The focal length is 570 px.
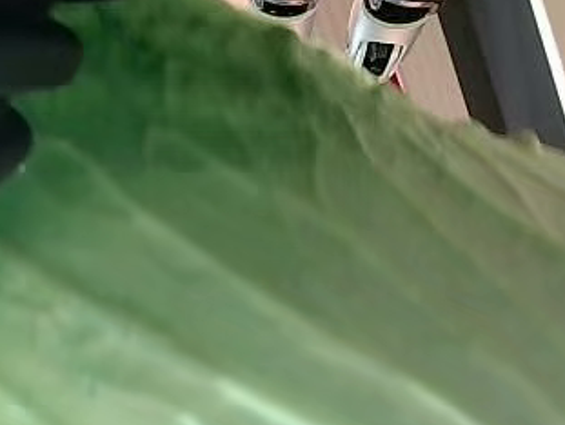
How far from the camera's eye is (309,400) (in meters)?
0.101

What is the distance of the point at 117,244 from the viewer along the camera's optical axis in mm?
100

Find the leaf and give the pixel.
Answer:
(404, 422)

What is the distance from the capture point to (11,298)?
9.3cm

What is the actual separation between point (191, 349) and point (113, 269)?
0.020 m

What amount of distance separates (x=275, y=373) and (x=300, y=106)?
0.053 m

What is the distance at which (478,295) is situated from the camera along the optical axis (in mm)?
112

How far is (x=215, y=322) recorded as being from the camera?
0.099 meters

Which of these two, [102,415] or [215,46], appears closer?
[102,415]

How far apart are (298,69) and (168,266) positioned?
51 mm

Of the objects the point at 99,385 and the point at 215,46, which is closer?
the point at 99,385

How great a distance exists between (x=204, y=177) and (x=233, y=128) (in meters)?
0.012

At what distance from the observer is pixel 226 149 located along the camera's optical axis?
0.375ft

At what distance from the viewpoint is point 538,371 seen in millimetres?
112

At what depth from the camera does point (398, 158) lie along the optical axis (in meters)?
0.116

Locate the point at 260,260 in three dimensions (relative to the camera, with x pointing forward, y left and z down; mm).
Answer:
(104, 4, 9)

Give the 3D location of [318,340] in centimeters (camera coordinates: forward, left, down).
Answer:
(10.2, -0.6, 2.3)
